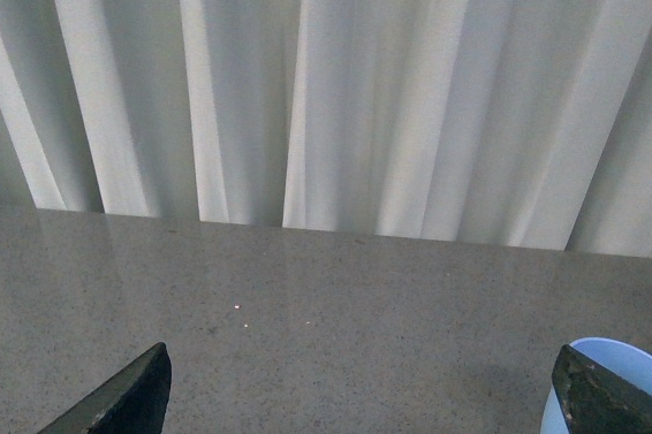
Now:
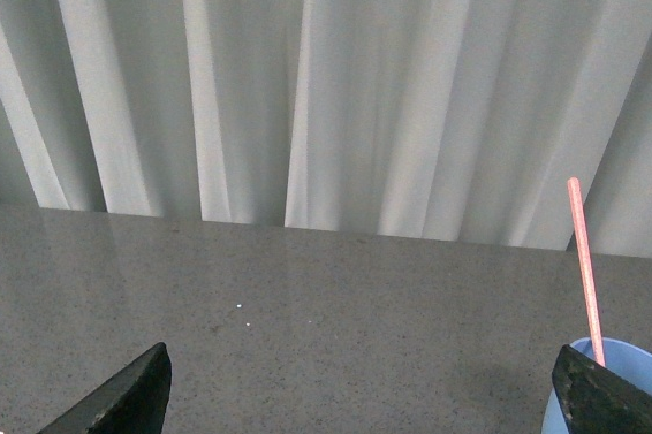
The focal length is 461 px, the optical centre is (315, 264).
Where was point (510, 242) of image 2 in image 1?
[509, 242]
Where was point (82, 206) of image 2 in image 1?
[79, 207]
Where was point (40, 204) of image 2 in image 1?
[37, 205]
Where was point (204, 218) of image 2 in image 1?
[202, 218]
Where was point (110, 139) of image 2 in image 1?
[107, 140]
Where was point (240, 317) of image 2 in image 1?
[238, 318]
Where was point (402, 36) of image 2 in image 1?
[400, 35]
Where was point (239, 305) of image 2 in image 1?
[236, 306]
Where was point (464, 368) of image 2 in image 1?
[463, 369]
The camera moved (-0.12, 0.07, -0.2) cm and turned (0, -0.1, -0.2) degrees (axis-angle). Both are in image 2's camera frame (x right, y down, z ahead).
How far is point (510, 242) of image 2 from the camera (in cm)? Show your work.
Match in image 1: (509, 242)
Lens distortion: small
With the camera's turn undone = (509, 242) rotated by (0, 0.1, 0.2) degrees = (510, 243)
Shift in y = 243 - 242 = 1 px, too small to triangulate
Estimated depth ≈ 68.9 cm
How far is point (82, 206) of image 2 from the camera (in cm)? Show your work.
Match in image 1: (79, 207)
Lens distortion: small
With the camera's turn undone = (79, 207) rotated by (0, 0.1, 0.2) degrees = (80, 206)
Shift in x = 80 - 82 = -2 px, too small to triangulate
Estimated depth ≈ 75.2 cm
